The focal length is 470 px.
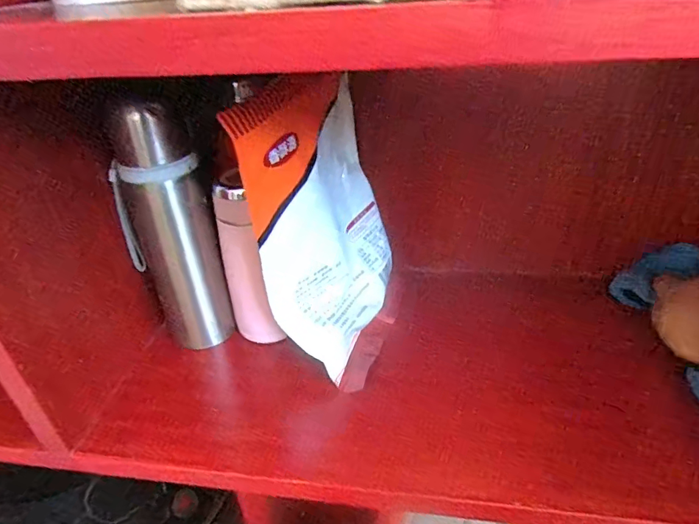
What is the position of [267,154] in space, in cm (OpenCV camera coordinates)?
(-5.6, -7.3, 31.4)

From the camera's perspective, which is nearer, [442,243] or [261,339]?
[261,339]

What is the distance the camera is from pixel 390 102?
0.47 metres

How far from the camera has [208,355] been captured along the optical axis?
46.9cm

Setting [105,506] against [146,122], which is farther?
[105,506]

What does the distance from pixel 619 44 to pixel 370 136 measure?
1.066 feet

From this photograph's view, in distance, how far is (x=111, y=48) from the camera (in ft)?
0.60

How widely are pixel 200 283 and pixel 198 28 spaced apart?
29.8 cm

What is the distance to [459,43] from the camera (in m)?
0.17

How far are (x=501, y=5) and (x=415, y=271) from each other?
366mm

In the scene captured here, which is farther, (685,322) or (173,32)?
(685,322)

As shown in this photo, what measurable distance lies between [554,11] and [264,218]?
0.23 m

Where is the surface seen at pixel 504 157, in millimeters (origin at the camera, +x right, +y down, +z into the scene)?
(159, -107, 485)

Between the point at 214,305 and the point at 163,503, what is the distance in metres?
0.29

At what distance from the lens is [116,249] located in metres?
0.42

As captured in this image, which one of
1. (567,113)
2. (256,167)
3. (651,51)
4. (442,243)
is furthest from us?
(442,243)

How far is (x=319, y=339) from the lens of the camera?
41.5 cm

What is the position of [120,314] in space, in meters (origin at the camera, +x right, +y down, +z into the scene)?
(-0.219, 0.050, 0.438)

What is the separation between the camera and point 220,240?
422 mm

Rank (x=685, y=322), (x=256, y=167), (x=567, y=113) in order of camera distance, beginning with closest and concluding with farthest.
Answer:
(x=256, y=167)
(x=685, y=322)
(x=567, y=113)

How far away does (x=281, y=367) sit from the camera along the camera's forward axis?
448mm

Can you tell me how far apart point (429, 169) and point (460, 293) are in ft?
0.44

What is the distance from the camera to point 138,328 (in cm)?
45.3
